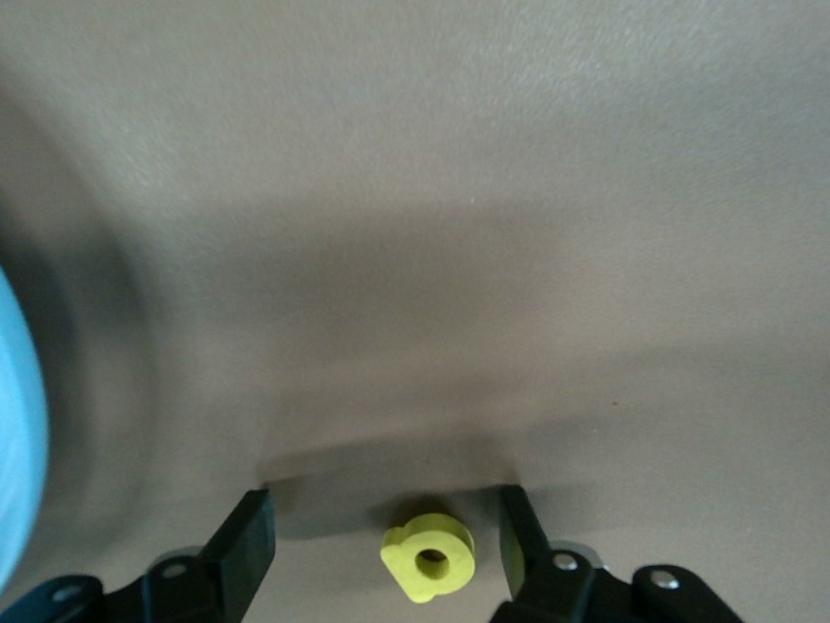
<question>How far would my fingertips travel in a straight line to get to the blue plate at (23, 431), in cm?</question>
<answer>10.1 cm</answer>
